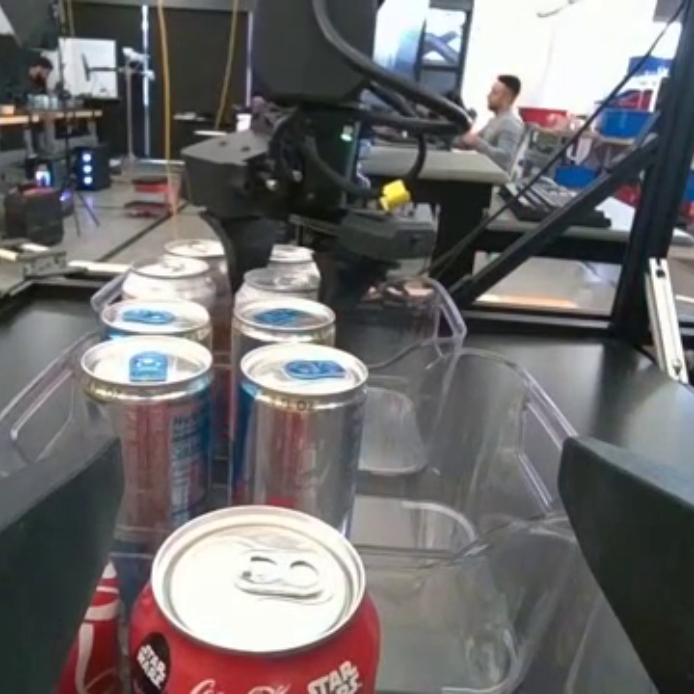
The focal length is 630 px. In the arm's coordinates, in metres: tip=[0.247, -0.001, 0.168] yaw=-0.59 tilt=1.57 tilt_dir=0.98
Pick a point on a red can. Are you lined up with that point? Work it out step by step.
Red can: at (257, 615)
Where the gripper would land if lowered vertically: below the picture
Error right in the picture ≈ -0.017 m
Error up in the picture ≈ 0.019 m
Picture right, in the arm's axes = (cos(yaw), sin(yaw)) = (cos(-0.59), sin(-0.59)) = (0.831, -0.556)
Picture up, in the arm's axes = (-sin(yaw), cos(yaw)) = (0.556, 0.831)
Move = error right · picture right + error up · picture up = -0.017 · (0.831, -0.556) + 0.019 · (0.556, 0.831) = (-0.004, 0.025) m
Goal = tip + move = (0.247, -0.001) + (-0.004, 0.025) = (0.243, 0.024) m
Length of the move = √((-0.004)² + 0.025²) = 0.025 m
Lined up (within 0.02 m)? 0.025 ≥ 0.02, so no
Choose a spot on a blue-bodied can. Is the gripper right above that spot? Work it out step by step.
Blue-bodied can: at (299, 421)
Where the gripper would land if lowered vertically: below the picture
Error right in the picture ≈ -0.009 m
Error up in the picture ≈ 0.113 m
Picture right, in the arm's axes = (cos(yaw), sin(yaw)) = (cos(-0.59), sin(-0.59)) = (0.831, -0.556)
Picture up, in the arm's axes = (-sin(yaw), cos(yaw)) = (0.556, 0.831)
Move = error right · picture right + error up · picture up = -0.009 · (0.831, -0.556) + 0.113 · (0.556, 0.831) = (0.055, 0.099) m
Goal = tip + move = (0.247, -0.001) + (0.055, 0.099) = (0.302, 0.098) m
Length of the move = √(0.055² + 0.099²) = 0.113 m
Lined up (within 0.02 m)? 0.113 ≥ 0.02, so no
